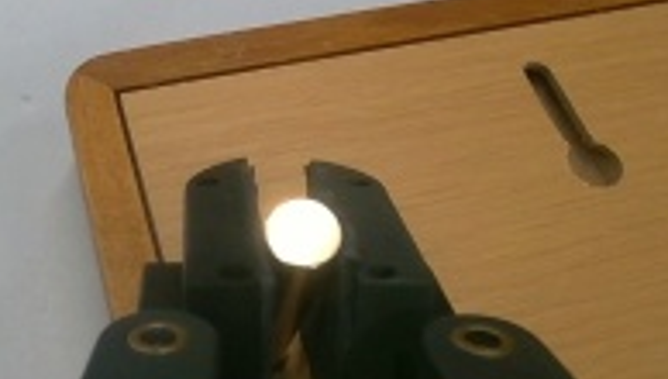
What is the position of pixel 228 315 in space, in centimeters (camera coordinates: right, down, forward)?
(-1.2, 1.4, 8.0)

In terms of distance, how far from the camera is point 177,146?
0.125m

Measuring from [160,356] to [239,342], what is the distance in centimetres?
1.3

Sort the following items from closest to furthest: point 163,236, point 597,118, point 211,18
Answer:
point 163,236 < point 597,118 < point 211,18

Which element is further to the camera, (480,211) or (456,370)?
(480,211)

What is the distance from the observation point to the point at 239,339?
8.1 cm

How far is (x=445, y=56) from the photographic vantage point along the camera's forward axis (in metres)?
0.146

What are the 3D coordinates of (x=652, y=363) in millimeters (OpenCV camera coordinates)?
(47, 27, 118)

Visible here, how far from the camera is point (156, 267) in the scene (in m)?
0.091

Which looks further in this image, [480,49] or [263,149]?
[480,49]

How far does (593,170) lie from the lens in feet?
0.450

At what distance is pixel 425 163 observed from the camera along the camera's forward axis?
13.2 cm

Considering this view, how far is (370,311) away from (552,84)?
0.267 feet

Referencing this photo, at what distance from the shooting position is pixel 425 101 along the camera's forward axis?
0.139 metres

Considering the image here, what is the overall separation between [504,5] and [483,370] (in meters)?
0.101

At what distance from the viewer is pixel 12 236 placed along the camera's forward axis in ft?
0.440

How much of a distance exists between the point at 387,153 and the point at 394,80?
16 millimetres

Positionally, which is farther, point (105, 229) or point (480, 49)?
point (480, 49)

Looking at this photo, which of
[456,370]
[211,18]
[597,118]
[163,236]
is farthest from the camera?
[211,18]

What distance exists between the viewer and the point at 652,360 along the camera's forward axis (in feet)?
0.389

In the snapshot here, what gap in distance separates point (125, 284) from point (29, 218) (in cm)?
4.7

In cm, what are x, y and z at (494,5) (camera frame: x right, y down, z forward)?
(3.1, -3.6, 15.6)
